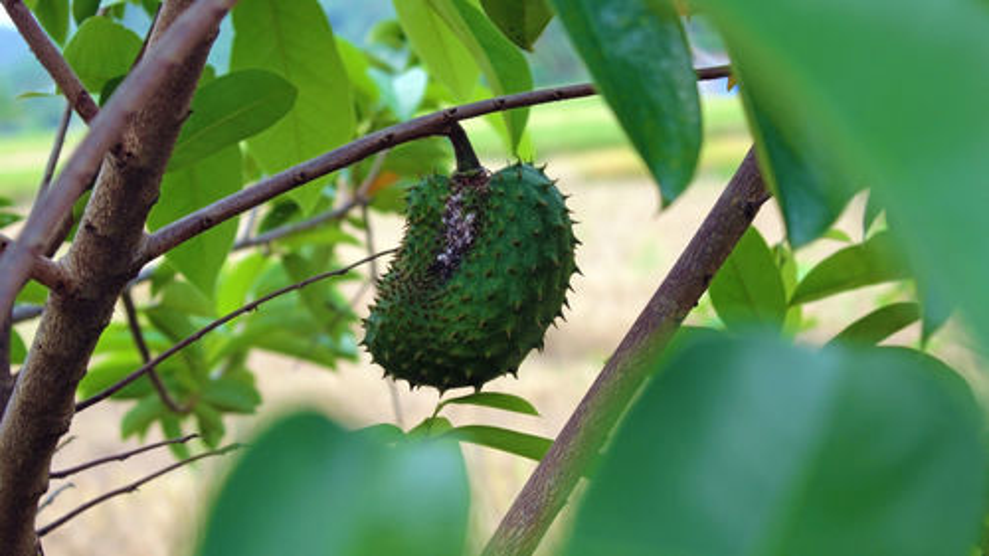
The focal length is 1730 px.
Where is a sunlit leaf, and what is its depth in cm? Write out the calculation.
Location: (194, 198)
Edges: (192, 281), (206, 157)
Apparent size = sqrt((206 - 192)^2 + (281 - 157)^2) = 125 px
Actual size: about 9.2 cm
Depth = focal length * actual size / apparent size = 1730 * 9.2 / 125 = 127.3 cm
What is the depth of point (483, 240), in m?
1.307
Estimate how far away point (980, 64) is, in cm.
62.4
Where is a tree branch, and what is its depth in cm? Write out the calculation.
Location: (360, 153)
Edges: (143, 248), (724, 66)
Apparent size = sqrt((724 - 143)^2 + (248 - 66)^2) = 609 px
Actual size: about 36.2 cm
Depth = focal length * actual size / apparent size = 1730 * 36.2 / 609 = 102.8 cm
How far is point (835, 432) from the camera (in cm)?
62.9
